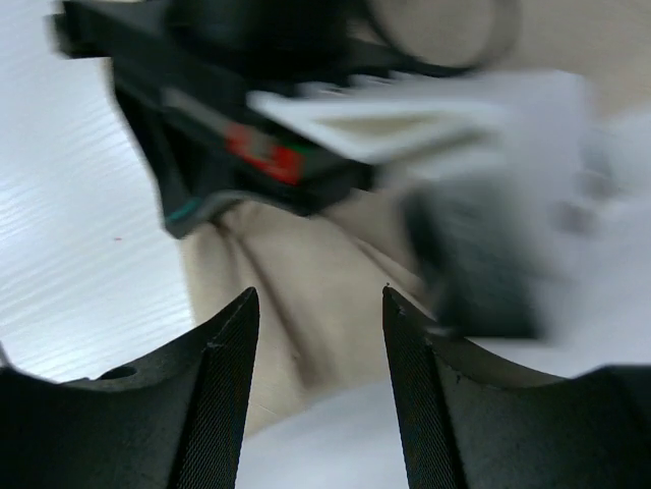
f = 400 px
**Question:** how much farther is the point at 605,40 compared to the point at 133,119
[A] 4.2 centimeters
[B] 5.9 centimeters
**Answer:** [A] 4.2 centimeters

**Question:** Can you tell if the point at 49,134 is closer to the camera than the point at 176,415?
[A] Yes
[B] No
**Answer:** [B] No

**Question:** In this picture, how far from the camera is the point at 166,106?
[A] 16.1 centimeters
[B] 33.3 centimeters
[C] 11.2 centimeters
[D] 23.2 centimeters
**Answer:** [C] 11.2 centimeters

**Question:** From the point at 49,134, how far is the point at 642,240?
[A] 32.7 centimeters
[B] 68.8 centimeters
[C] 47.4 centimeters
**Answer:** [A] 32.7 centimeters

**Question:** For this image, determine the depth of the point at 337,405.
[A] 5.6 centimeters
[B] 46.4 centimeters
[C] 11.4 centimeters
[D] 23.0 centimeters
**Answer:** [D] 23.0 centimeters

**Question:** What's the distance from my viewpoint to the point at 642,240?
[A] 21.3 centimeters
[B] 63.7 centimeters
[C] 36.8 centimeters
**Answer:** [A] 21.3 centimeters

